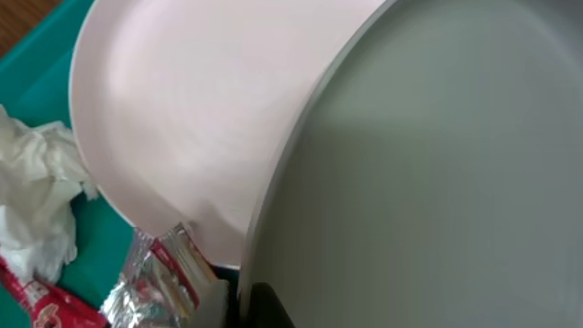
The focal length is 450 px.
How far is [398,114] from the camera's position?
4.92 inches

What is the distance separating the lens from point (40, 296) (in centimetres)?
19.3

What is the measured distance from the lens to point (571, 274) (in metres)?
0.162

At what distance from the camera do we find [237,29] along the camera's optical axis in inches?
9.38

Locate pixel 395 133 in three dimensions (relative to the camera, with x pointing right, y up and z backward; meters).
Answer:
(0.028, 0.008, -0.126)

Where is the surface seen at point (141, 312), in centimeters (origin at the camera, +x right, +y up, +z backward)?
(-6.5, -6.4, -19.1)

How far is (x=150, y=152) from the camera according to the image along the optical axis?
0.223m

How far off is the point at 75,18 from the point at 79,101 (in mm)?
58

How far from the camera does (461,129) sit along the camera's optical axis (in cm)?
13.7

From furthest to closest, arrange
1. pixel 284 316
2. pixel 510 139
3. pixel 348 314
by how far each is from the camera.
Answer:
pixel 510 139, pixel 348 314, pixel 284 316

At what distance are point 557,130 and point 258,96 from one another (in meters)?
0.130

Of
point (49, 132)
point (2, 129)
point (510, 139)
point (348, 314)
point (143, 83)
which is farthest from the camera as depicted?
point (143, 83)

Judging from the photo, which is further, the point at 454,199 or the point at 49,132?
the point at 49,132

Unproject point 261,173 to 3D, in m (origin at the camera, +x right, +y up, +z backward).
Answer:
(-0.016, -0.005, -0.223)

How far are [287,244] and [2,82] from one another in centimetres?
20.4

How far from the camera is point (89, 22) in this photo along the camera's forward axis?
219mm

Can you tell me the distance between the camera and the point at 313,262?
0.116 m

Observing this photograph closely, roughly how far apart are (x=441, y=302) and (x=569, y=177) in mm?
63

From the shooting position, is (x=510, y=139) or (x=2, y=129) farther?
(x=2, y=129)

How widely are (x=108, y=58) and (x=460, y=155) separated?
177 mm

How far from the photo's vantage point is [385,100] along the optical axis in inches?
4.82

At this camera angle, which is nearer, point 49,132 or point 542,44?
point 542,44

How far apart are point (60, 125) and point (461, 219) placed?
0.181 metres
